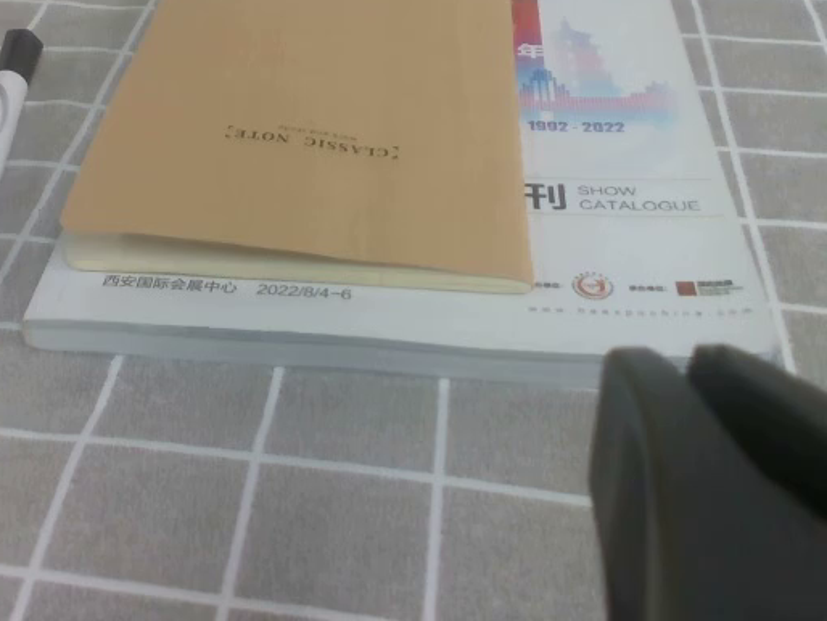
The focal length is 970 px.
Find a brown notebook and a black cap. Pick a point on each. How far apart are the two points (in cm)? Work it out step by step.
Brown notebook: at (314, 115), depth ≈ 34.2 cm
Black cap: at (20, 50), depth ≈ 39.8 cm
Difference across the image ≈ 12.4 cm
Depth difference = 39.8 - 34.2 = 5.6 cm
Total distance = sqrt(difference across the image^2 + depth difference^2) = sqrt(12.4^2 + 5.6^2) = 13.6 cm
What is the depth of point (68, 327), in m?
0.289
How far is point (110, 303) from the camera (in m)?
0.291
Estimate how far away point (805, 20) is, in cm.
42.9
